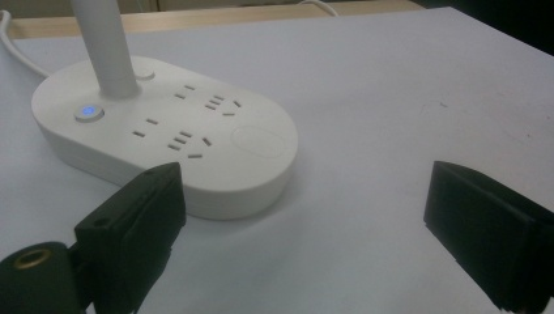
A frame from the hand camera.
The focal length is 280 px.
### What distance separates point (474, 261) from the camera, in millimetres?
69mm

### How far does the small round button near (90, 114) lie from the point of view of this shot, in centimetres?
17.0cm

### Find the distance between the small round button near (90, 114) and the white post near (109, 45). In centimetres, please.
4.3cm

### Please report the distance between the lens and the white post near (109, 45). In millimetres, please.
161mm

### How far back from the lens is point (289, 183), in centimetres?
19.9cm

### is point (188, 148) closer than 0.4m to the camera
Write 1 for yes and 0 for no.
1

